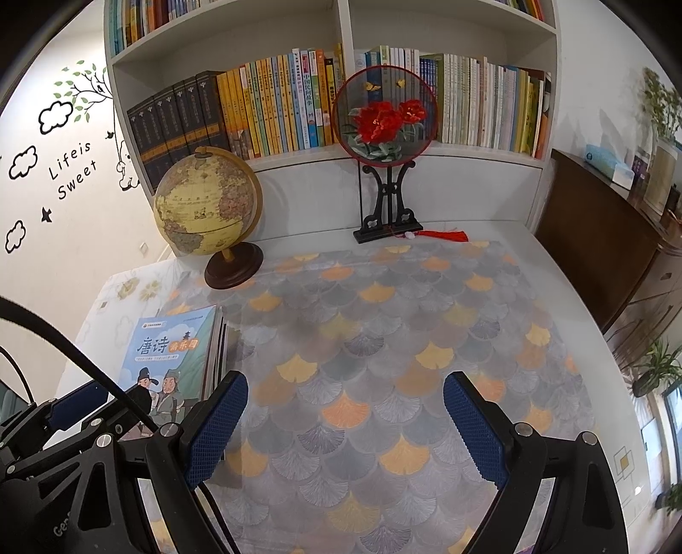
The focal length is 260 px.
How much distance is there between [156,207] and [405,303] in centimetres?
45.1

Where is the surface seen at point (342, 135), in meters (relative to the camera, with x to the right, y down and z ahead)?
(-0.003, -0.288, 0.391)

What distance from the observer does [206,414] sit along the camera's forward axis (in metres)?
0.077

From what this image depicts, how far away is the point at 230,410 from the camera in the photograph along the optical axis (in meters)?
0.092

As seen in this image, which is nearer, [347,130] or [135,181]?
[347,130]

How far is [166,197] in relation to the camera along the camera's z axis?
1.050ft

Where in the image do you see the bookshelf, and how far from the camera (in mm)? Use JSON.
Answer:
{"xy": [341, 162], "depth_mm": 480}

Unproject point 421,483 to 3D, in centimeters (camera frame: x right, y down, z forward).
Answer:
(9.0, 20.9, 24.1)

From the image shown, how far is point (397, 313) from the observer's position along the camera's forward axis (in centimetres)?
41.1

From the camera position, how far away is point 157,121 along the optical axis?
0.348 metres

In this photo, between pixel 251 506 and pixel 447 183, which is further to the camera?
pixel 447 183

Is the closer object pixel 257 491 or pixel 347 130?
pixel 257 491

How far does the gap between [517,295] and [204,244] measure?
56.0cm

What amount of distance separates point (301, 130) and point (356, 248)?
0.930ft

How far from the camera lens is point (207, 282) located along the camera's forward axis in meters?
0.505

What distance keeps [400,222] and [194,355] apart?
1.579ft

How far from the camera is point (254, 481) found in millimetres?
251

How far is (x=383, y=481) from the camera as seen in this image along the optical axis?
0.248 metres
